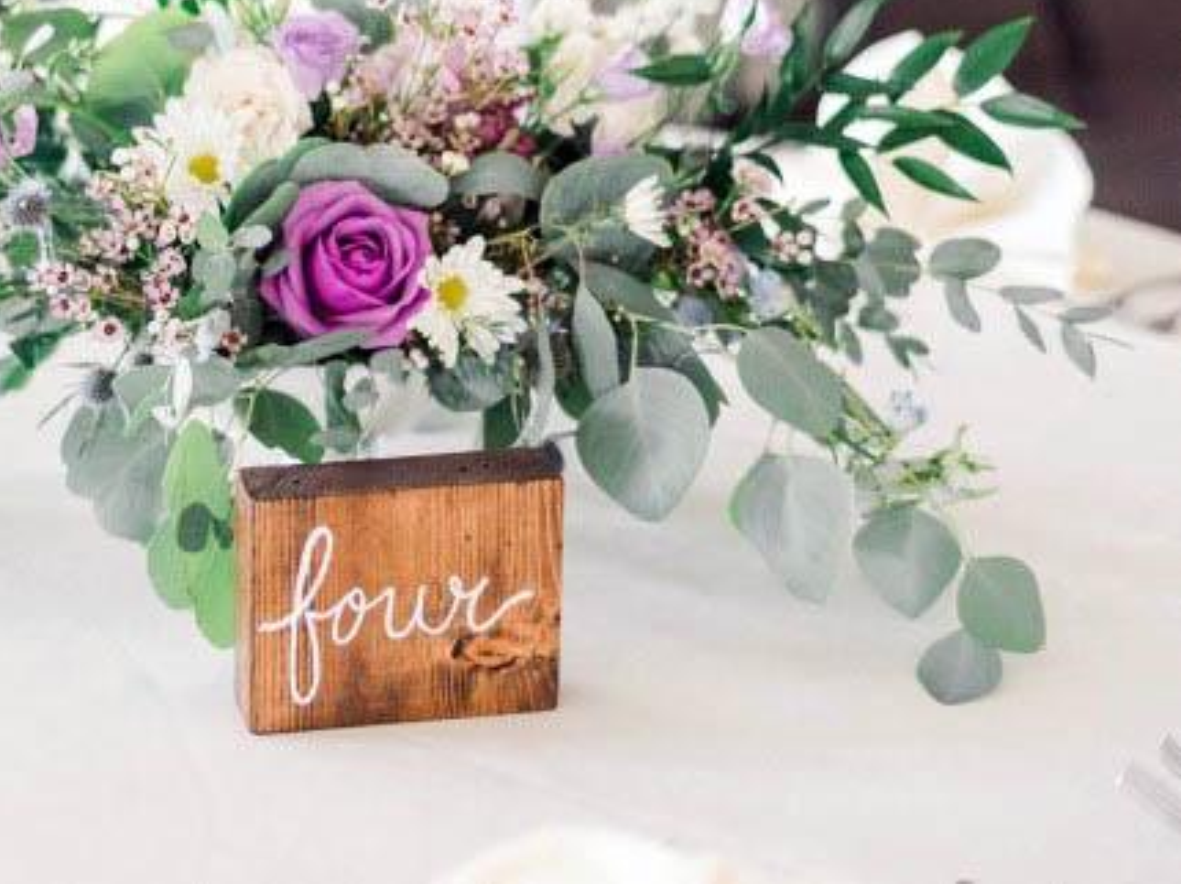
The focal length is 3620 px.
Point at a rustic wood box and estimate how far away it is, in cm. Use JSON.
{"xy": [399, 588], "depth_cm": 160.2}
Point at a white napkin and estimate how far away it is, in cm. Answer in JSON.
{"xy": [1001, 201], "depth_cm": 204.3}
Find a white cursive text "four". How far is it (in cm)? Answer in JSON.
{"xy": [361, 610], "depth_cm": 159.8}
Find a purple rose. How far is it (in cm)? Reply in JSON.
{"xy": [350, 264], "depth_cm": 160.7}
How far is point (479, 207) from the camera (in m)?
1.683
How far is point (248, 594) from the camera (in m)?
1.585
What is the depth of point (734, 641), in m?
1.701
